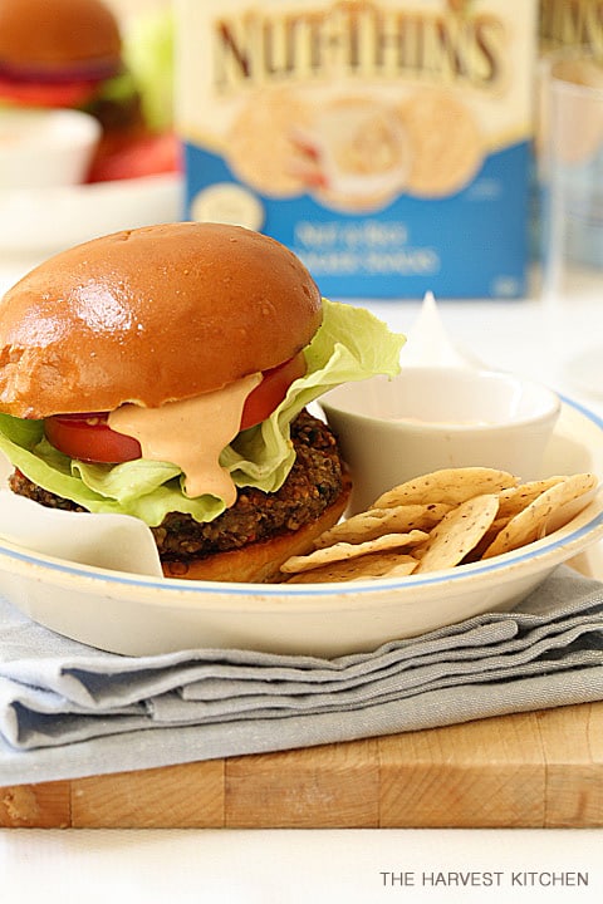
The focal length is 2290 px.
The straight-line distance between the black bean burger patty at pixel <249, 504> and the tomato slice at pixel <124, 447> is four centimetres.
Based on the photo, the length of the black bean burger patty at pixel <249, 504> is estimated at ten centimetres.
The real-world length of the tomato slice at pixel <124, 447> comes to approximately eight centimetres.
